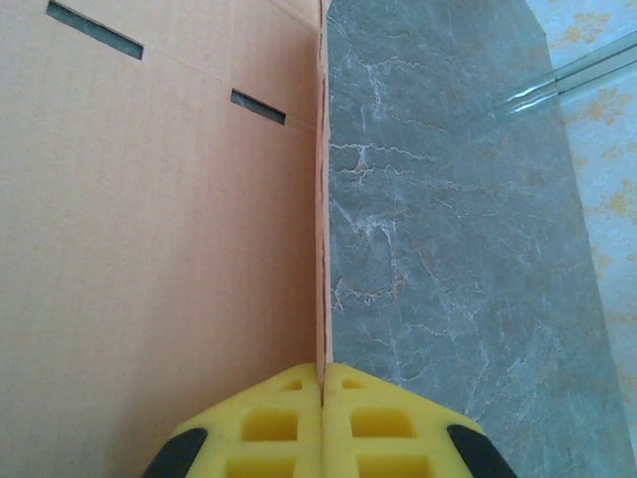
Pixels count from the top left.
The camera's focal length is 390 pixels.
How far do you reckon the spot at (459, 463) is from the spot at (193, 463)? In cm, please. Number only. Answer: 3.8
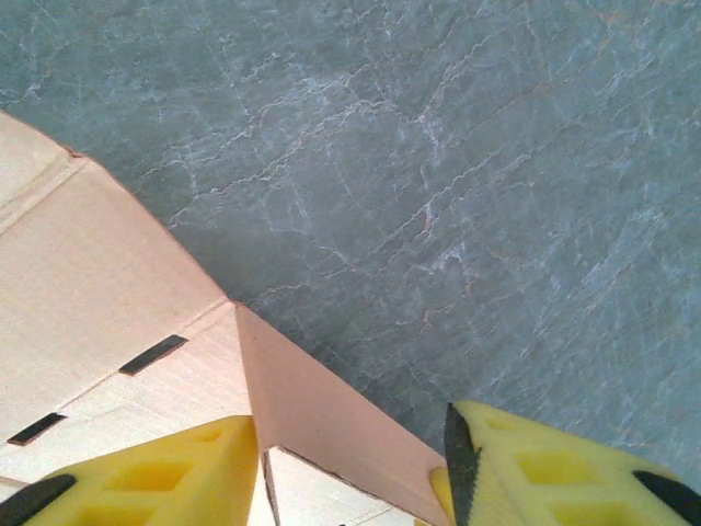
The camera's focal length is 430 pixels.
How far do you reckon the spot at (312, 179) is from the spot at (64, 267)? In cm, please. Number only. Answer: 11.6
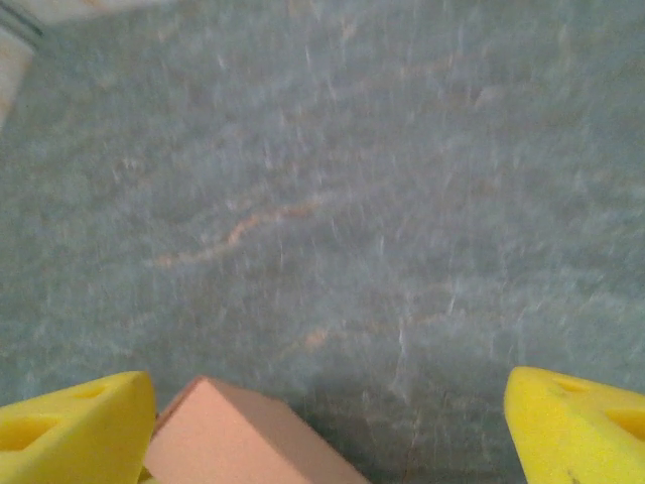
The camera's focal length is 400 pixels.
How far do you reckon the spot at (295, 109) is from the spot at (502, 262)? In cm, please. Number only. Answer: 21.1
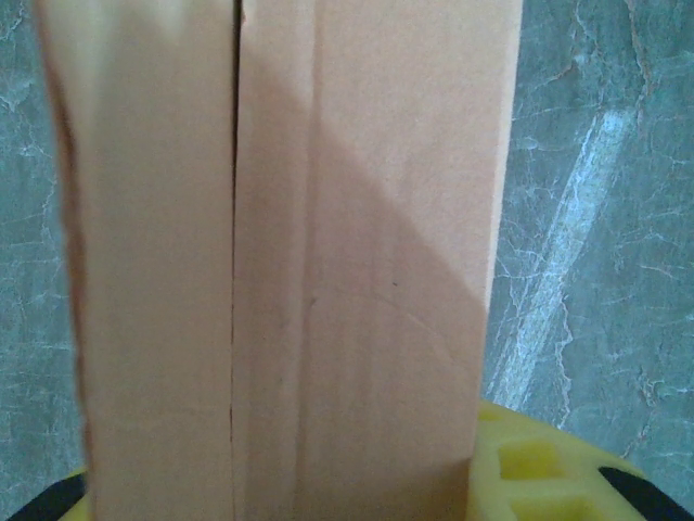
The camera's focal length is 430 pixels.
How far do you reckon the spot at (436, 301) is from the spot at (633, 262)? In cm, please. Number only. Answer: 14.3
